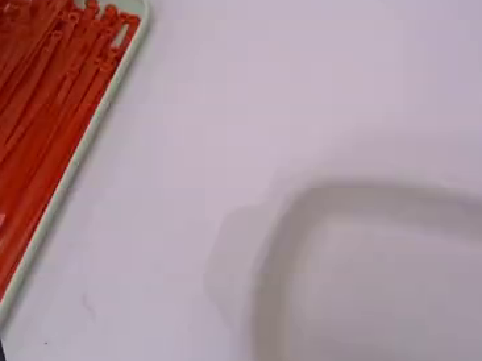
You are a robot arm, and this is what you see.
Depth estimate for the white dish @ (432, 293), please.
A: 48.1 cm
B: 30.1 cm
B
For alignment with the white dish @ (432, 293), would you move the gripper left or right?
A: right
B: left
A
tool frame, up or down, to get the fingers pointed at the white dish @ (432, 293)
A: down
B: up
A
